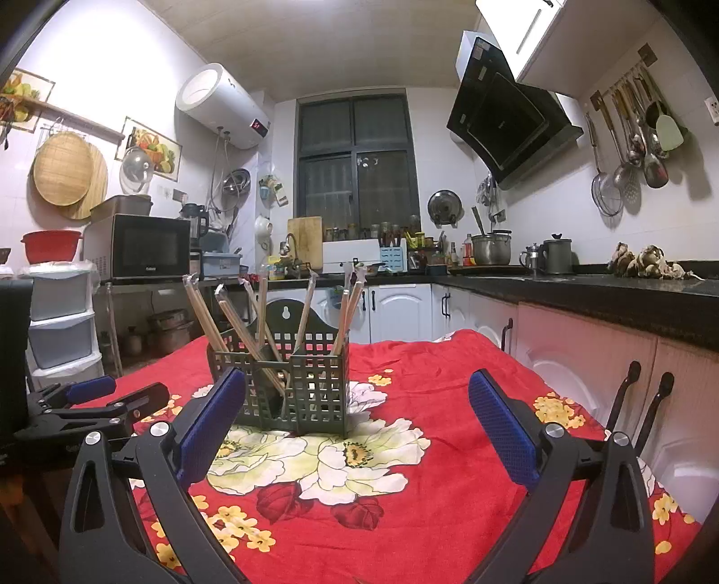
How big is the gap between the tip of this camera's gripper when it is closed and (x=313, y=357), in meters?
0.181

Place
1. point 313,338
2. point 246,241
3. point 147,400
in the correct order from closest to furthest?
point 147,400 → point 313,338 → point 246,241

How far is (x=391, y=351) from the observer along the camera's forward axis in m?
0.611

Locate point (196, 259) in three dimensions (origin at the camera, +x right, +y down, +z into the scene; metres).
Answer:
(-0.880, -0.193, 1.322)

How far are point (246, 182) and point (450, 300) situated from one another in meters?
1.847

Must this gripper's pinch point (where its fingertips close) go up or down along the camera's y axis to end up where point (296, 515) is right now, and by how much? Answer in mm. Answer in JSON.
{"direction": "down", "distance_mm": 145}

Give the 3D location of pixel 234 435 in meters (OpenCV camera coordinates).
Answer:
(-0.152, 0.174, 0.285)

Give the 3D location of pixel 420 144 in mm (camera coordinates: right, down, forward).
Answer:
(587, -1395, 2240)

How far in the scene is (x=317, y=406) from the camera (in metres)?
0.308

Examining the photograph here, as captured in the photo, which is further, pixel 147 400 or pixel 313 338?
pixel 313 338

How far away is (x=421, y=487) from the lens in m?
0.200

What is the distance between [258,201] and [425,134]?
1.659 m

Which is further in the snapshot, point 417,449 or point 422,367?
point 422,367

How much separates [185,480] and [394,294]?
5.768ft

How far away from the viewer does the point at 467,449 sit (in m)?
0.243

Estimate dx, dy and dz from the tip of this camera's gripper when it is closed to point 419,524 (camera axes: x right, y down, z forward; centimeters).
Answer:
(4.7, 14.0, 2.3)

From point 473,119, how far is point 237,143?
1.835 metres

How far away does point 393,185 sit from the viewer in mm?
2402

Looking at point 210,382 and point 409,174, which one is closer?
point 210,382

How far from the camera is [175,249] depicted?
101.6cm

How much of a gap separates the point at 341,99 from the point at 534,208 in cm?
228.3

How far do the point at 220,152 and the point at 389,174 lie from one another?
1.542 m

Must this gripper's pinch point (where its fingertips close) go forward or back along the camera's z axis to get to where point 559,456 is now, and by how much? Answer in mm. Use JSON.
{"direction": "back", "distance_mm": 80}

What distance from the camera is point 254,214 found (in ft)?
7.041

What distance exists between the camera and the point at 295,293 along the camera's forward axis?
6.130 ft

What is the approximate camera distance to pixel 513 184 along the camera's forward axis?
1.418 metres

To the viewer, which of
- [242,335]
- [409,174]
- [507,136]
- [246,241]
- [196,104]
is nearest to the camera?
[242,335]
